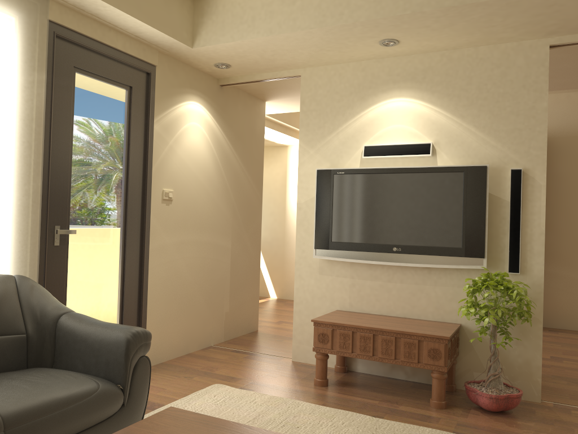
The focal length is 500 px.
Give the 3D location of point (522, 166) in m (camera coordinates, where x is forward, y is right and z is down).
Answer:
(3.64, 1.70, -0.36)

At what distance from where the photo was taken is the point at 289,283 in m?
8.09

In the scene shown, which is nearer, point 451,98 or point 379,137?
point 451,98

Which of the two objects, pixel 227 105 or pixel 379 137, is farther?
pixel 227 105

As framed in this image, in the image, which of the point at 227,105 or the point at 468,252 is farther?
the point at 227,105

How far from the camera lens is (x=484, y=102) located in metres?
3.77

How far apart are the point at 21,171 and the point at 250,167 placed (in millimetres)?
2709

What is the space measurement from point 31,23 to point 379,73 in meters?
2.57

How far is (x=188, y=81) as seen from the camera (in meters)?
4.48

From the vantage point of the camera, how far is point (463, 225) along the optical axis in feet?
12.1

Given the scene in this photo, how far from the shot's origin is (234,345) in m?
4.93

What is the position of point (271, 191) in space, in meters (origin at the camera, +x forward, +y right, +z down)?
(8.29, -0.29, -0.42)

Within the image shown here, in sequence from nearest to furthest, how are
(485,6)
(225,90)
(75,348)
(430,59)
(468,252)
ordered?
(75,348) < (485,6) < (468,252) < (430,59) < (225,90)

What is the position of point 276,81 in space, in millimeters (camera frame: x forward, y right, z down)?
(4711, -114, -1278)

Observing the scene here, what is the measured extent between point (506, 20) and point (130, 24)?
102 inches

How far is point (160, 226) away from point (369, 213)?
1740 mm

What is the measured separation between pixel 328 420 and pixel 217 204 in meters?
2.48

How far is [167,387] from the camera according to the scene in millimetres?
3620

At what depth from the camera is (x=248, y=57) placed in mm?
4219

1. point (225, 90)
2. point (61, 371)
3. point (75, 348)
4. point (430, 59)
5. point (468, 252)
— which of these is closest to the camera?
point (61, 371)

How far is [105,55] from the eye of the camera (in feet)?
12.0

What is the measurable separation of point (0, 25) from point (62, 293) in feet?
5.57

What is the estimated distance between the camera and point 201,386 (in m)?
3.66
